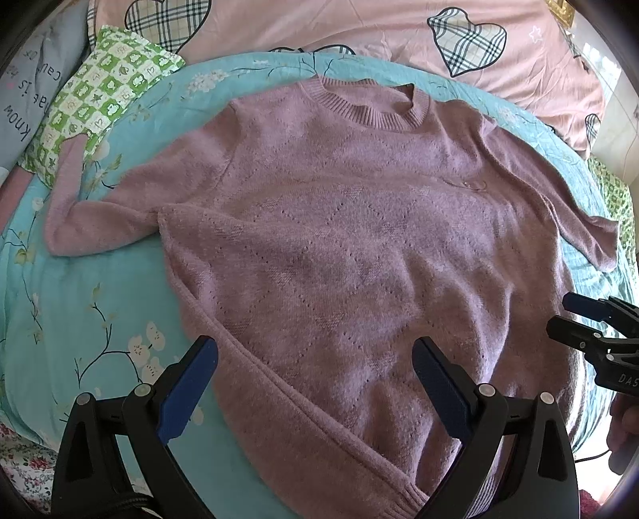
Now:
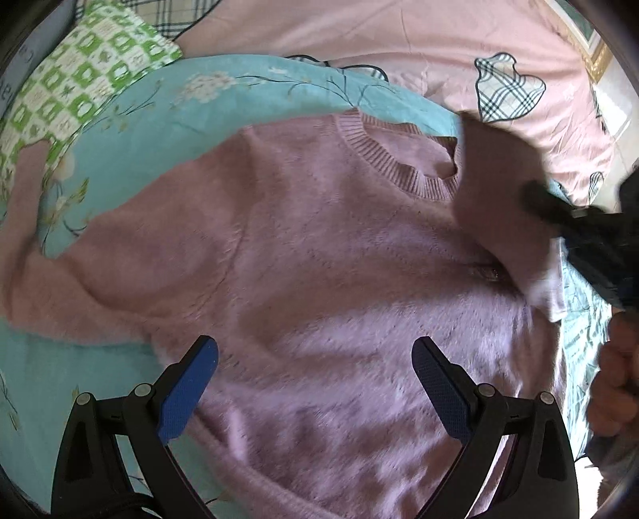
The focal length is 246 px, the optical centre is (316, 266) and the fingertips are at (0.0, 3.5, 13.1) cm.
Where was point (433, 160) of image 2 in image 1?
[390, 101]
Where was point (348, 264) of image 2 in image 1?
[309, 172]
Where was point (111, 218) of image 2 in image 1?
[140, 168]
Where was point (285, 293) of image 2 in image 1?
[258, 190]
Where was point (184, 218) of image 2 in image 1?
[191, 158]
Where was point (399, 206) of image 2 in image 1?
[352, 131]
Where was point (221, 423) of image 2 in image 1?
[195, 279]
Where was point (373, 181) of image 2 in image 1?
[332, 120]
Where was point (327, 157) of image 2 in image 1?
[294, 109]
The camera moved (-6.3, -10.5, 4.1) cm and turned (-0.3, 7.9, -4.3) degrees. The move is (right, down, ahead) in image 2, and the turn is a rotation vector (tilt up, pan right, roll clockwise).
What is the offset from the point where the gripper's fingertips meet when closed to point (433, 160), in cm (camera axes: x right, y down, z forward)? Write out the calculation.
Same point in image 1: (390, 101)
Lens distortion: large, but it mostly cancels out here
Corrected for the turn = (390, 101) rotated by (0.3, -7.9, 4.3) degrees = (366, 109)
Parallax in x = 366 - 433 = -67 px
Pixels from centre = 366 - 316 = 50 px
Depth = (focal length * move right - pixels from centre * move ahead) / parallax = (246 * (-6.3) - 50 * 4.1) / (-67) = (-1549.8 - 205) / (-67) = -1754.8 / (-67) = 26.2 cm
Right of the camera ~ 14.7 cm
Down from the camera ~ -13.2 cm
From the fingertips = (right, down, depth) - fingertips = (14.7, -13.2, 26.2) - (0.0, 3.5, 13.1) = (14.7, -16.7, 13.1) cm
Would the fingertips close on that exact spot? no
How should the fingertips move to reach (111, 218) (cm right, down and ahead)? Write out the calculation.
Same point in image 1: (140, 168)
Lens distortion: too large to triangulate
Estimated depth ~ 17.9 cm
Right of the camera ~ -20.5 cm
Down from the camera ~ -4.8 cm
From the fingertips = (right, down, depth) - fingertips = (-20.5, -4.8, 17.9) - (0.0, 3.5, 13.1) = (-20.5, -8.3, 4.8) cm
Would the fingertips close on that exact spot? no
